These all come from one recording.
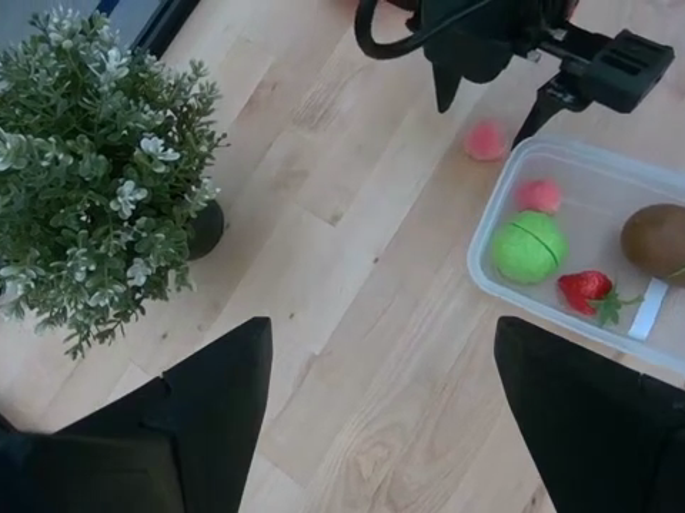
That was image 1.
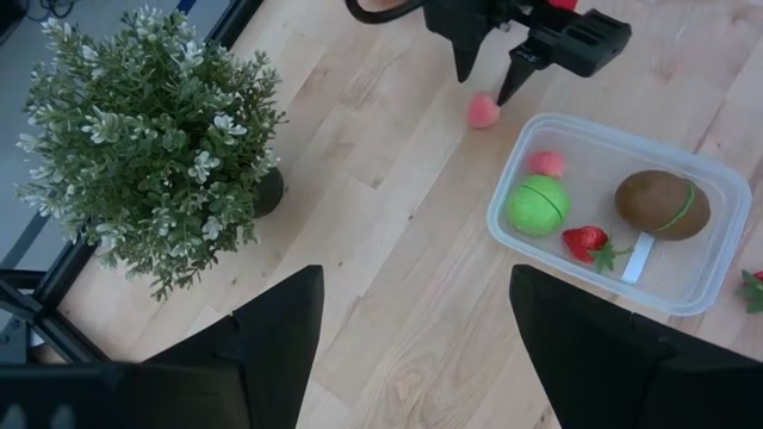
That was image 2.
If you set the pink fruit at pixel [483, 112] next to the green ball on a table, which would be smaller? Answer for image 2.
pink fruit
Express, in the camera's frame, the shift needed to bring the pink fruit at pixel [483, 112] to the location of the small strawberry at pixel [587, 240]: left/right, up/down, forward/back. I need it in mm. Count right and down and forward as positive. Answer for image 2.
[72, 122, -57]
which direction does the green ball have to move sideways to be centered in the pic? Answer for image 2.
left
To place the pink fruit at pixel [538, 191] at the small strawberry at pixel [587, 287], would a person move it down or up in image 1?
down
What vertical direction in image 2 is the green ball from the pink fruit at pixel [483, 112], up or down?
down
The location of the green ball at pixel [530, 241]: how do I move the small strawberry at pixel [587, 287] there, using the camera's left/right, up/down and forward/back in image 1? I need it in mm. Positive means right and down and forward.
[-40, -32, 2]
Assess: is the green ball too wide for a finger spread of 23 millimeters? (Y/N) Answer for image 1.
Y
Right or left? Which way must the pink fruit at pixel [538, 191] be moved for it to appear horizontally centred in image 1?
left
